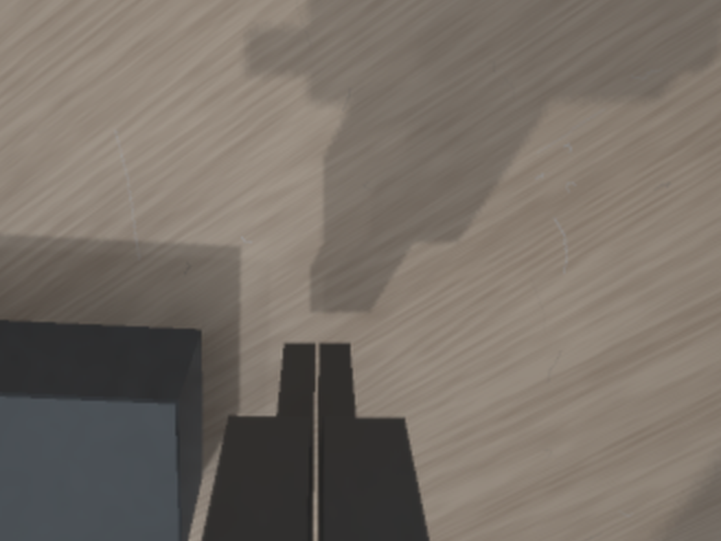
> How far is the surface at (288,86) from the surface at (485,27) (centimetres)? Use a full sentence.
A string stretched from the surface at (288,86) to the surface at (485,27) would measure 5.9 centimetres.
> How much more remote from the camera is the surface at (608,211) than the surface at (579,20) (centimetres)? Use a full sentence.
Relative to the camera, the surface at (608,211) is deeper than the surface at (579,20) by 2.6 centimetres.
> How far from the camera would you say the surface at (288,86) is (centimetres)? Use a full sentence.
From the look of it, the surface at (288,86) is 16.7 centimetres from the camera.
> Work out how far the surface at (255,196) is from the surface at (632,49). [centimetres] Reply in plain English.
Straight-line distance, the surface at (255,196) to the surface at (632,49): 11.9 centimetres.
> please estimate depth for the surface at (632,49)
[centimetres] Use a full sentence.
The camera sees the surface at (632,49) at a depth of 17.2 centimetres.
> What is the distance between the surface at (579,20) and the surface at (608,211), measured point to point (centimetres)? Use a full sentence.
Measured in 3D, the distance from the surface at (579,20) to the surface at (608,211) is 6.0 centimetres.
